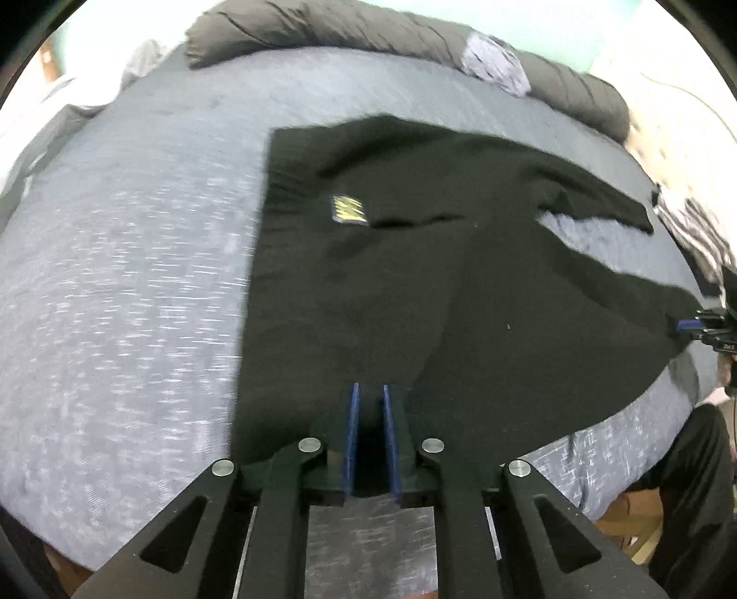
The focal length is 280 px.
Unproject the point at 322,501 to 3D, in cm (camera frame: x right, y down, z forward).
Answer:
(-1.3, 5.4, 6.7)

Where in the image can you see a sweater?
[414,286]

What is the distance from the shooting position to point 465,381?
7.22 inches

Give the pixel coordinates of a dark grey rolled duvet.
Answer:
(368, 27)

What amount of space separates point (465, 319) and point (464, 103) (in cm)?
55.6

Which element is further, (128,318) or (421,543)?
(128,318)

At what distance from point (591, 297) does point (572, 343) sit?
0.092m

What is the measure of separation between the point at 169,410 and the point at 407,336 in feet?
0.558

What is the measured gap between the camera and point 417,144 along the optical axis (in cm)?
30.7

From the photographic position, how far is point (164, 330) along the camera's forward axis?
0.166 meters

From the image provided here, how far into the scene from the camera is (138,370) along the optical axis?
147mm

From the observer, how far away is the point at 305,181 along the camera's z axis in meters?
0.235

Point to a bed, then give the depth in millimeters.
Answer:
(137, 286), 174 millimeters

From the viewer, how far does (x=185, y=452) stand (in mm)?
134

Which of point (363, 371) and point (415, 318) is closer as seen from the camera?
point (363, 371)

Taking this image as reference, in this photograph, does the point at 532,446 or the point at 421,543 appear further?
the point at 532,446

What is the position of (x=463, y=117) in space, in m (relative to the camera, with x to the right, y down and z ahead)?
(0.182, -0.375, 0.427)

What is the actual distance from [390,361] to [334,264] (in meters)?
0.083

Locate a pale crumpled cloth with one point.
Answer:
(495, 64)

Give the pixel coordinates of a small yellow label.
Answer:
(349, 210)

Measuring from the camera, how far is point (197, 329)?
0.173 m

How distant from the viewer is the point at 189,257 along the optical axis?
0.197m
